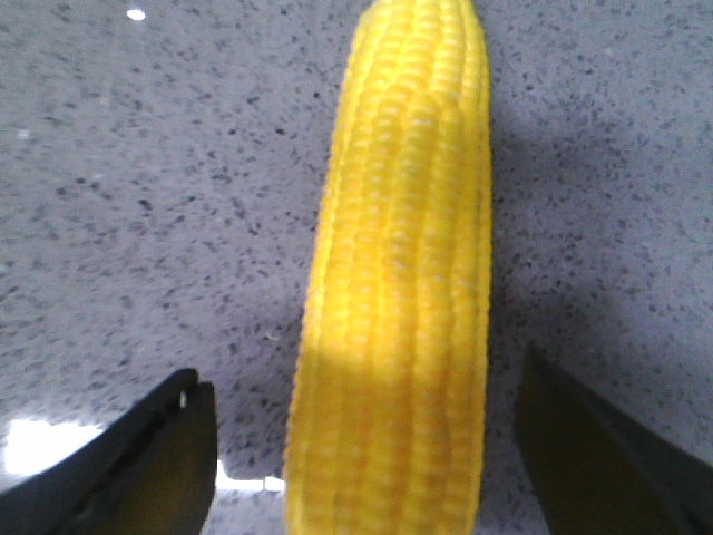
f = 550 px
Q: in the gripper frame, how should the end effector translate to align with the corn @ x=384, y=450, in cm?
0.4 to the right, 1.7 down
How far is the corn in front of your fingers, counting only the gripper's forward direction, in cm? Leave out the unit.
0.6
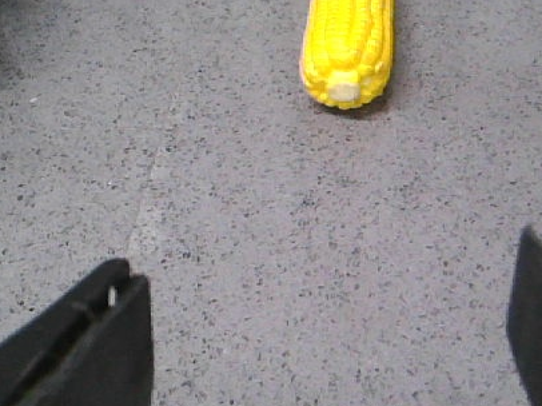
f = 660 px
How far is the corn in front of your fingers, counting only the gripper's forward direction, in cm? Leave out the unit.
23.2
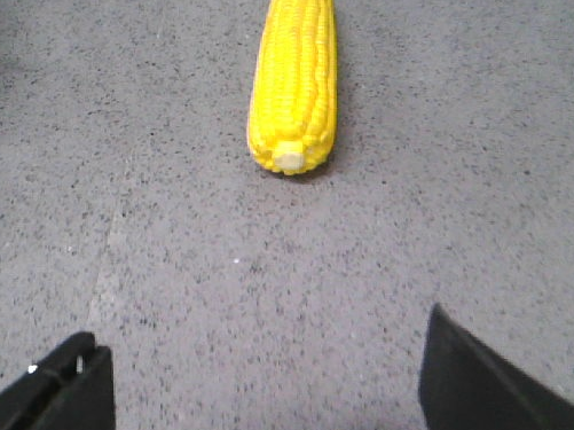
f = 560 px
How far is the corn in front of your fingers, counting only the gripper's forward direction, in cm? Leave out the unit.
20.6
